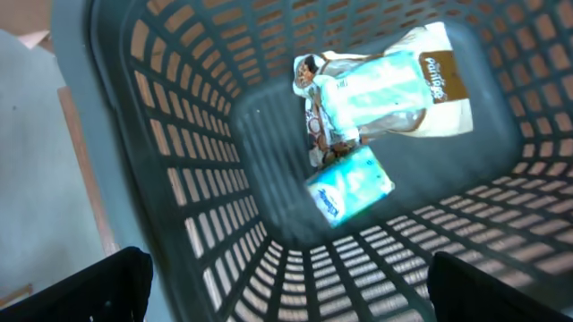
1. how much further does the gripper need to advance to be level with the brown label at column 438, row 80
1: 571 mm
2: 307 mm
2: 307 mm
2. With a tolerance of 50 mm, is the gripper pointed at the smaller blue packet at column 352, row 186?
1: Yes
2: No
2: No
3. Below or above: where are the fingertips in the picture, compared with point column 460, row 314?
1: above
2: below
1: above
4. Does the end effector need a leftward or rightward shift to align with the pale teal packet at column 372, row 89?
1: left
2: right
2: right
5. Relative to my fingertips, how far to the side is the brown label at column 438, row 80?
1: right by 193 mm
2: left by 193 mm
1: right by 193 mm
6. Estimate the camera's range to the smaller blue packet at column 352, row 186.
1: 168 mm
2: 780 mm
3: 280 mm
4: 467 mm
3: 280 mm
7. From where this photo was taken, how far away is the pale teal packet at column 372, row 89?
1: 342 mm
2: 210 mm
1: 342 mm
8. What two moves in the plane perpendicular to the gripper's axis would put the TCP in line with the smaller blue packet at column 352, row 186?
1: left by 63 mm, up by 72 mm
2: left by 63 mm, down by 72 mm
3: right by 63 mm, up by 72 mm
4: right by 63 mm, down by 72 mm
4: right by 63 mm, down by 72 mm
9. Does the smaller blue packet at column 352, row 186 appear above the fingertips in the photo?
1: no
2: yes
2: yes
